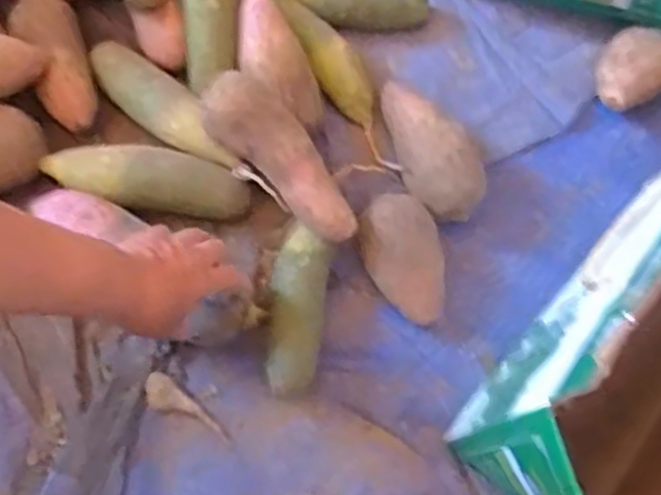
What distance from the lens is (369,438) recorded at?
70.9 cm

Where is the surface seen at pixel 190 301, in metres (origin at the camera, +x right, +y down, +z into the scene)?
(-0.101, 0.039, 0.567)

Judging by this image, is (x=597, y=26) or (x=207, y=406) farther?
(x=597, y=26)

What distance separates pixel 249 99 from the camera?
0.688 m

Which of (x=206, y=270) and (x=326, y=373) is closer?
(x=206, y=270)

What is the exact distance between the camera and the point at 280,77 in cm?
75.0

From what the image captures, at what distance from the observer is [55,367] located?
0.705 meters

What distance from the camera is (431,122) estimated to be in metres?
0.764

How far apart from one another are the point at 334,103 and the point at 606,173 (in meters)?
0.287

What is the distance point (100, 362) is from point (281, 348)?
0.547 feet

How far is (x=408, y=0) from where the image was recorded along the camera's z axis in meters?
0.816

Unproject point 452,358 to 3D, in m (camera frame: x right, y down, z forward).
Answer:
(0.115, 0.105, 0.749)

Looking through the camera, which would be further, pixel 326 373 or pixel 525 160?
pixel 525 160

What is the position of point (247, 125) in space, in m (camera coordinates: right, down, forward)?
(-0.073, -0.107, 0.689)

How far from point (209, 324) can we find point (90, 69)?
0.980 ft

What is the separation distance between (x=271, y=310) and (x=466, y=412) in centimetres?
19.1

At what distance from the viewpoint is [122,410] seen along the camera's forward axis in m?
0.701

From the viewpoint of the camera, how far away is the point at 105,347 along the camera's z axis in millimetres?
711

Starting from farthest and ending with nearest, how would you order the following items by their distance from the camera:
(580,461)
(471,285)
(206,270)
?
(471,285) → (580,461) → (206,270)

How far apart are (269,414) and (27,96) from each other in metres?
0.395

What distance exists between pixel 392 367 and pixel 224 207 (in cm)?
21.7

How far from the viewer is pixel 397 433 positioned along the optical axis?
2.362 feet

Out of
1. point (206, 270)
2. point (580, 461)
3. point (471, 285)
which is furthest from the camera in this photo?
point (471, 285)
